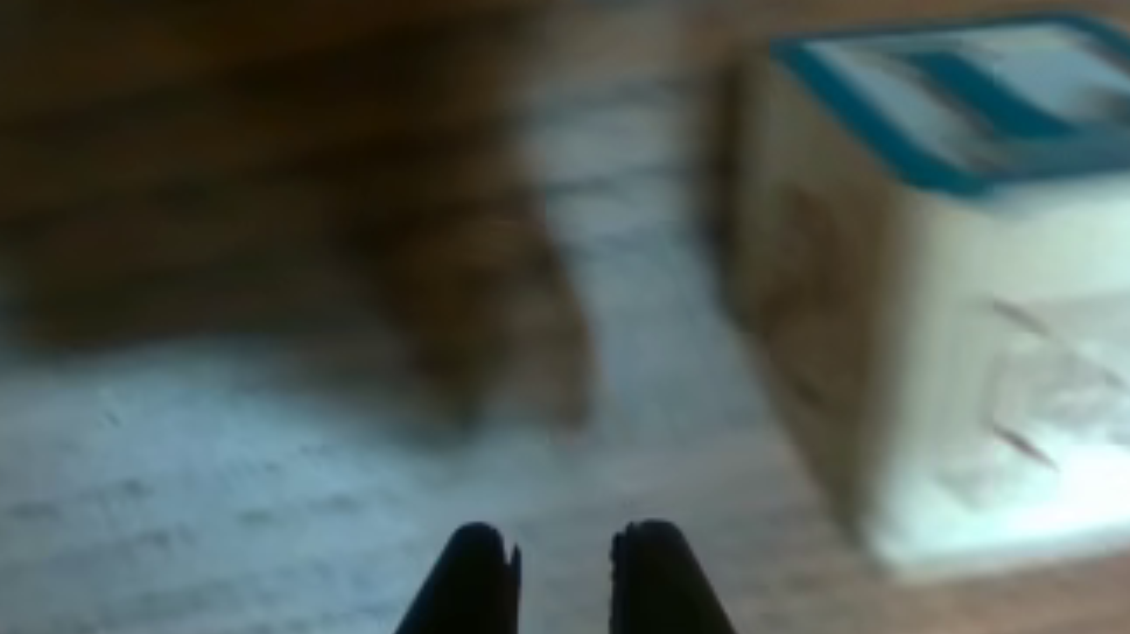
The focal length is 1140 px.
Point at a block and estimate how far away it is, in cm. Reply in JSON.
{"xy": [1047, 229], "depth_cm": 7.0}
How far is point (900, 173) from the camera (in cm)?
7.1
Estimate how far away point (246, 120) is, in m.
0.088
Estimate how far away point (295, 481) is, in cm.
10.4
